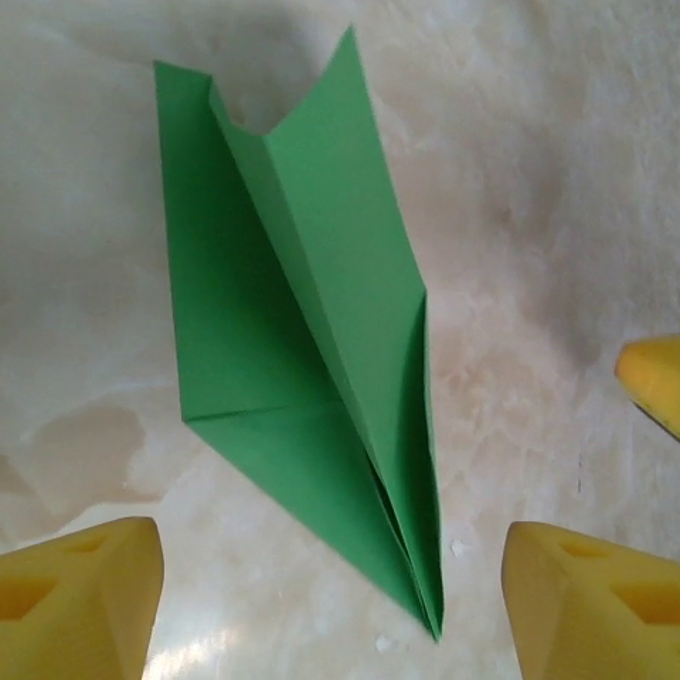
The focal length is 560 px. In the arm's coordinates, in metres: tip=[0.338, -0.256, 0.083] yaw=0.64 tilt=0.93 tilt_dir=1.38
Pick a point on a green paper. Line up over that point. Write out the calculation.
Green paper: pixel (259, 279)
Where the gripper would land: (148, 501)
Error right in the picture ≈ 0.032 m
Error up in the picture ≈ 0.063 m
Picture right, in the arm's axes = (cos(yaw), sin(yaw)) = (cos(0.64), sin(0.64)) = (0.802, 0.597)
Picture up, in the arm's axes = (-sin(yaw), cos(yaw)) = (-0.597, 0.802)
Move = error right × picture right + error up × picture up = 0.032 × (0.802, 0.597) + 0.063 × (-0.597, 0.802) = (-0.012, 0.070) m
Target = tip + move = (0.338, -0.256) + (-0.012, 0.070) = (0.326, -0.186) m
Length of the move = √((-0.012)² + 0.070²) = 0.071 m
Lined up already (within 0.02 m)? 0.071 ≥ 0.02, so no
